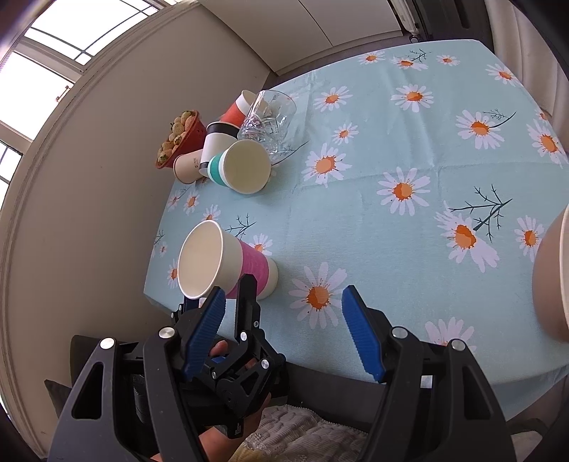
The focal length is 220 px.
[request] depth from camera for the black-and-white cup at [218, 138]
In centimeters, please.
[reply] 34.4 cm
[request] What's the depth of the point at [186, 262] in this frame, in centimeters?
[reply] 21.1 cm
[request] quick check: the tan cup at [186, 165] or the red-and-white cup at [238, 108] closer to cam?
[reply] the red-and-white cup
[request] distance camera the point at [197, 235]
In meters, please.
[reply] 0.209 m
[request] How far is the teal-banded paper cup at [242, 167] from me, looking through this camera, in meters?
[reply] 0.280 m
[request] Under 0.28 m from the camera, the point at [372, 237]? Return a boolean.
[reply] true
